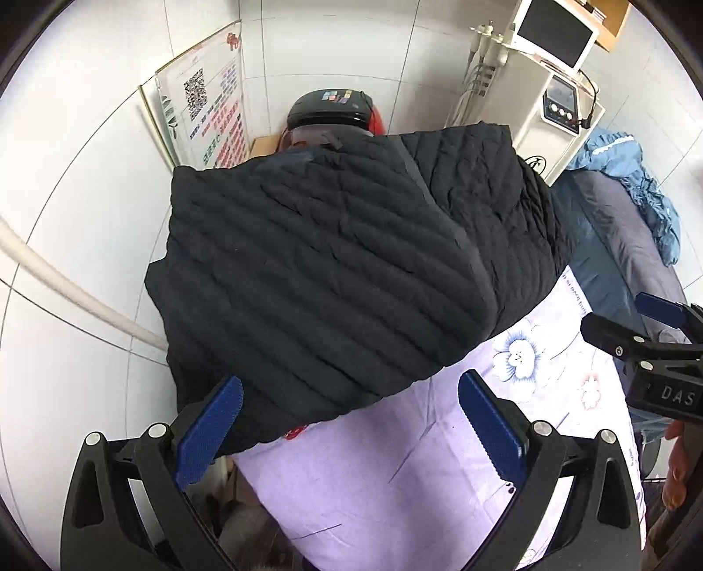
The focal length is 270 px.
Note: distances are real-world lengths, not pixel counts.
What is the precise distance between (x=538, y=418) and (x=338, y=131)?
0.943 m

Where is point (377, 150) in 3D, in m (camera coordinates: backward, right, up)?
(-0.229, 0.025, 0.136)

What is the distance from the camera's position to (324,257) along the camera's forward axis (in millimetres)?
202

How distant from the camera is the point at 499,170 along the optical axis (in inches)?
9.20

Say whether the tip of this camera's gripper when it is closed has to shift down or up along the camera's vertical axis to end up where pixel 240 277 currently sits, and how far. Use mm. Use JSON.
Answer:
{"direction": "up", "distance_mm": 48}

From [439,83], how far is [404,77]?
149 millimetres

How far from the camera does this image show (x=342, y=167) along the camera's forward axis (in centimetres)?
22.6

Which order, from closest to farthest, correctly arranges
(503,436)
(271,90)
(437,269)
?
(503,436), (437,269), (271,90)

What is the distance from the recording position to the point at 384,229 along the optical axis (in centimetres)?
20.5

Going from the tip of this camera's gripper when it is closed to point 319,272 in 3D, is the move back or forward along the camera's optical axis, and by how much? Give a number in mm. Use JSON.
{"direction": "forward", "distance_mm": 67}

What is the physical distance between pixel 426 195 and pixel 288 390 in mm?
190

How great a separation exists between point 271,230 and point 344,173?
8.2 centimetres

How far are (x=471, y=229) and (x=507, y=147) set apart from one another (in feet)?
0.447

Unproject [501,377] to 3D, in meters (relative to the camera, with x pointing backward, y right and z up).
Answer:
(-0.308, 0.202, -0.109)

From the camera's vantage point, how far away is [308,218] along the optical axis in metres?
0.211

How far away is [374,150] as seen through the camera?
9.01 inches

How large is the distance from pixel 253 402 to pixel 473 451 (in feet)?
0.876

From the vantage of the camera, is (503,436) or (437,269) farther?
(437,269)

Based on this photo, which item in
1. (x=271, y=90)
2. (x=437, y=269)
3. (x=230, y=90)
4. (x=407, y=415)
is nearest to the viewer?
(x=437, y=269)

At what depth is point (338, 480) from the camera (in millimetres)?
246

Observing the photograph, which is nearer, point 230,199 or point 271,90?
point 230,199

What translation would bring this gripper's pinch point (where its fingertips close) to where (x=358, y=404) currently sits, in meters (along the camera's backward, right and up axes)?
(-0.052, 0.006, -0.044)

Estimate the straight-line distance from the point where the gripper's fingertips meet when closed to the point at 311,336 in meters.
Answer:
0.060

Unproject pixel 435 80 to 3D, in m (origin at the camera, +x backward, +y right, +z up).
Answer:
(-0.806, 0.347, 0.882)

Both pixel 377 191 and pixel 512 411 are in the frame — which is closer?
pixel 512 411

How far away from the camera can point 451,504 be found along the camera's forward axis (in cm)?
23.7

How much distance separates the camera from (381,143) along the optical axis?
0.769 ft
